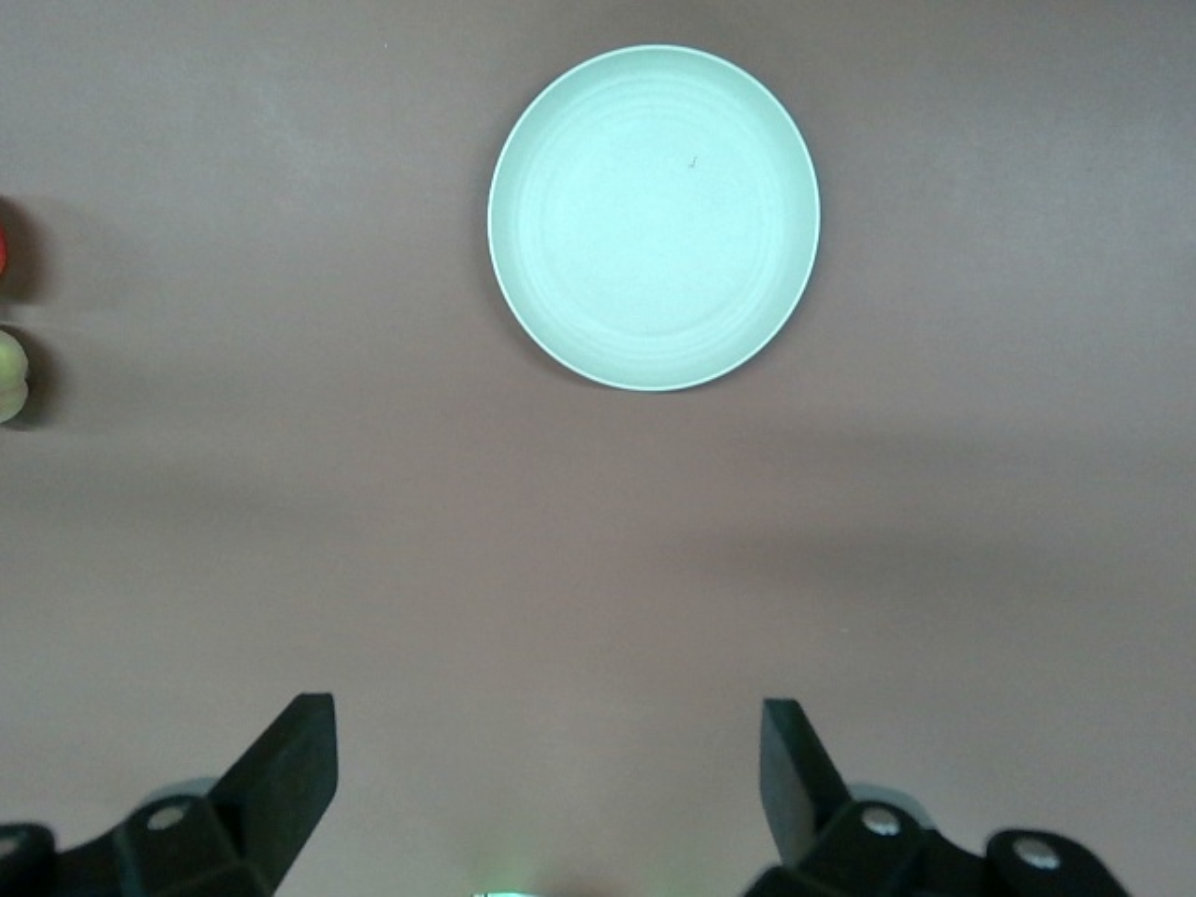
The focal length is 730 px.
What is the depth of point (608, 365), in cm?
52.4
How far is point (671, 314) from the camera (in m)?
0.523
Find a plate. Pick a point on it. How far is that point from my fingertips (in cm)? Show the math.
Where the fingertips would meet: pixel (555, 714), depth: about 16.4 cm
Plate: pixel (654, 223), depth: about 50.7 cm
Forward = object depth - fingertip depth = 50.7 - 16.4 = 34.3 cm
Right of the fingertips: about 4.7 cm
Down from the fingertips: about -22.0 cm
Distance = sqrt(forward^2 + right^2 + down^2) = sqrt(34.3^2 + 4.7^2 + (-22.0)^2) = 41.0 cm
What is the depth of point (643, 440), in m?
0.548
